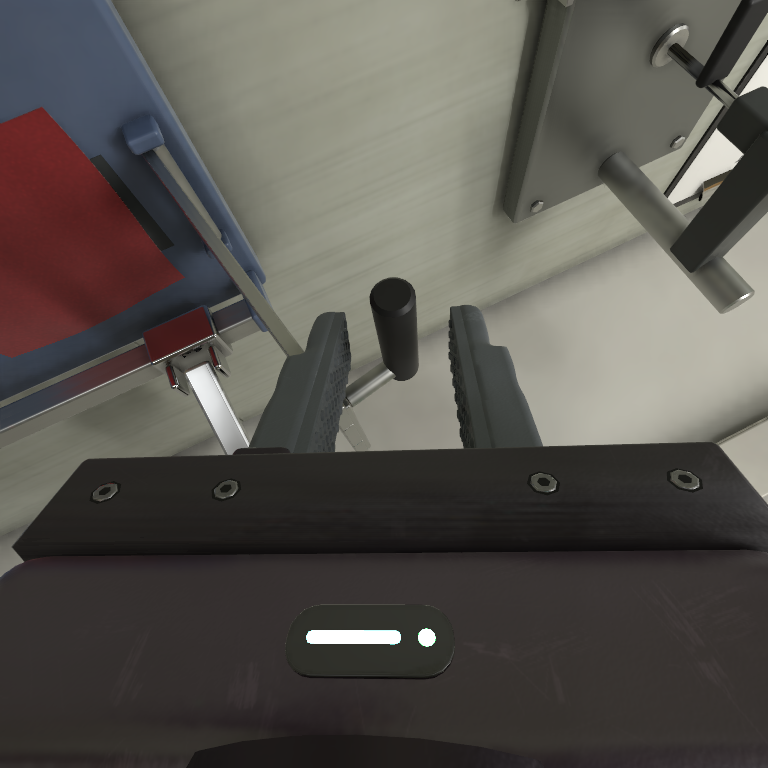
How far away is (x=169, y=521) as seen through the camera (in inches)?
2.73

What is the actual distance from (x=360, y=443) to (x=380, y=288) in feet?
0.32

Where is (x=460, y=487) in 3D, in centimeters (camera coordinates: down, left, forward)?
(1.6, -1.2, 7.1)

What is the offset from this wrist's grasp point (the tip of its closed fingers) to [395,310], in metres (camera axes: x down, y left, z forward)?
(-0.003, 0.002, -0.030)

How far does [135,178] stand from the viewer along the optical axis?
242 mm

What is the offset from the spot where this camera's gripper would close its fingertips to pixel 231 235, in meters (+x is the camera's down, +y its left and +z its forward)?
(-0.081, 0.107, 0.140)

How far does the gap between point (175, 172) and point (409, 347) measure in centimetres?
17.2

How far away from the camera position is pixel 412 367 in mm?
174

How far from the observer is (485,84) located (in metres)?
0.33

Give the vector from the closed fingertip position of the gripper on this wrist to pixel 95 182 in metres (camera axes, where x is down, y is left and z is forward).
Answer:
(-0.085, 0.153, 0.070)

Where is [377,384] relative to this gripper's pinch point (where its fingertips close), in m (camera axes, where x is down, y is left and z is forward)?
(0.018, 0.008, 0.013)

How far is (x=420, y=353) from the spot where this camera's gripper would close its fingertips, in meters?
0.49

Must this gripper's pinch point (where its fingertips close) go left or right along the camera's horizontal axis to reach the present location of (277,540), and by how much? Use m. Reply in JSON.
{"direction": "left", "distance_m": 0.020}

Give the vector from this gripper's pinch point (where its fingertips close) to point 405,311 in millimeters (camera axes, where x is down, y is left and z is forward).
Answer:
(-3, -1, -29)

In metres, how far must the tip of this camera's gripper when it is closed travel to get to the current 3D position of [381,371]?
0.02

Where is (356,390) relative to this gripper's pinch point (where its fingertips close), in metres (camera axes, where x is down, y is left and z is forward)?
(0.021, 0.016, 0.011)

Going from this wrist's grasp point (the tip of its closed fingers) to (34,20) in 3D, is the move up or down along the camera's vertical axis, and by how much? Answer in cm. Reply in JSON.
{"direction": "up", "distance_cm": 12.0}

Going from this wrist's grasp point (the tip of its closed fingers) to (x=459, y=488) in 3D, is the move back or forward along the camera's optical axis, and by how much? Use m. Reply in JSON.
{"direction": "back", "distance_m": 0.092}

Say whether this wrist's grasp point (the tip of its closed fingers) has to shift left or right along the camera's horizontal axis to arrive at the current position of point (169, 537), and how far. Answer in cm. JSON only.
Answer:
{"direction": "left", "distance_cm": 3.7}
